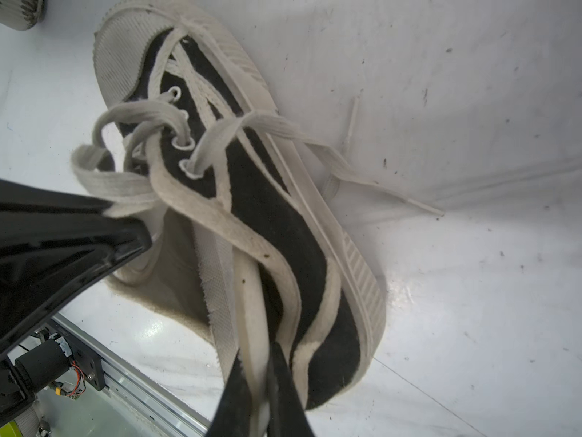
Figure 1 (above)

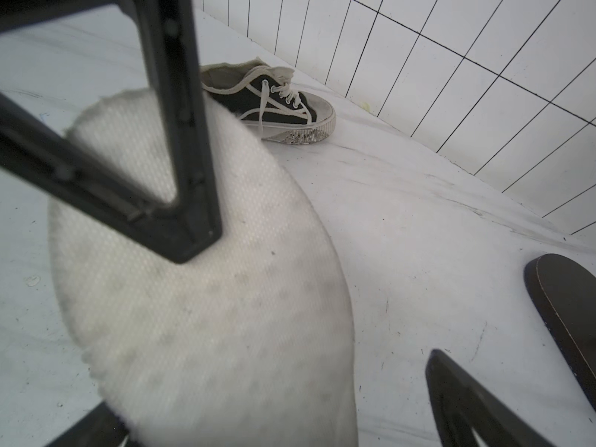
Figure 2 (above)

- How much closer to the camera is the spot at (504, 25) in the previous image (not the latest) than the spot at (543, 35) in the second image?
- 22.3 cm
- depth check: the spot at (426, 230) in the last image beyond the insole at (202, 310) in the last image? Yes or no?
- yes
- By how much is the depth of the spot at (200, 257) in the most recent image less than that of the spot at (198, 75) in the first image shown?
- 4.9 cm
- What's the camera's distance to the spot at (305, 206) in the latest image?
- approx. 8.2 cm
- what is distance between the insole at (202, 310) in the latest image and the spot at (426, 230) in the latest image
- approx. 36.8 cm
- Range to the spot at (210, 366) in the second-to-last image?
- approx. 24.0 cm
